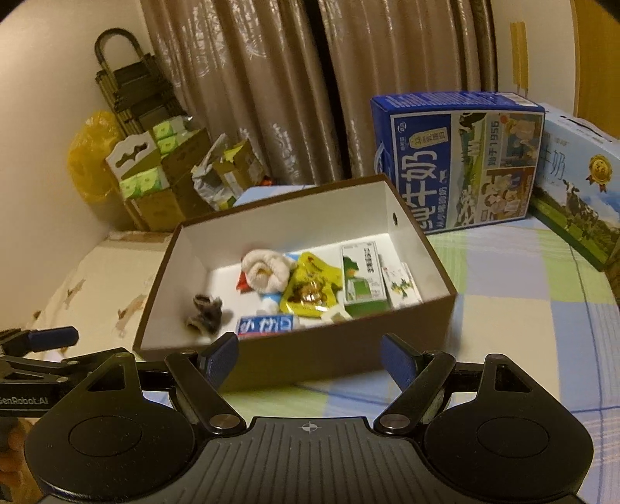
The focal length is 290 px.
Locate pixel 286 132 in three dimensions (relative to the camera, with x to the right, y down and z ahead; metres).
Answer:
(-0.135, -0.797, 1.567)

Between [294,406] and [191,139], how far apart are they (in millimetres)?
1244

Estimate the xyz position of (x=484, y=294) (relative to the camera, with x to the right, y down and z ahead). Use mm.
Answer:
(252, 38, 364)

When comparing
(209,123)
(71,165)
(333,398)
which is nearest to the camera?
(333,398)

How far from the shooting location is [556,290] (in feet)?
1.07

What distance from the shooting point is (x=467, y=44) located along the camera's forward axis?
0.80m

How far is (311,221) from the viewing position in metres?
0.47

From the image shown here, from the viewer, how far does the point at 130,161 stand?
47.89 inches

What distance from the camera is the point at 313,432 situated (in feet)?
0.18

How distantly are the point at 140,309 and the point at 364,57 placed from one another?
1452 millimetres

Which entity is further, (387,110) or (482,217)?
(482,217)

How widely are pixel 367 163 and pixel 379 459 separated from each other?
1.59m

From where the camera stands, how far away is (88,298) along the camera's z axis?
104.6cm

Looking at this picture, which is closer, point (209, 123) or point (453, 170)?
point (453, 170)

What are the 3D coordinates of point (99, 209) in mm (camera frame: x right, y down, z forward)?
(-1255, -348, 1371)

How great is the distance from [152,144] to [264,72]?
2.374 feet

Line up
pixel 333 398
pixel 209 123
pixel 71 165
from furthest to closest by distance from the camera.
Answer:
pixel 209 123 > pixel 71 165 > pixel 333 398

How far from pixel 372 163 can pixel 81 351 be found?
163.7 cm

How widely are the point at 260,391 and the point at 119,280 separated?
1085 millimetres

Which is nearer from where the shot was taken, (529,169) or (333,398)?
(333,398)

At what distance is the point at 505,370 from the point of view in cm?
7.1

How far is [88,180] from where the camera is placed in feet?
3.71

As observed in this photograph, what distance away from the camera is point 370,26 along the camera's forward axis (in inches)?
37.87
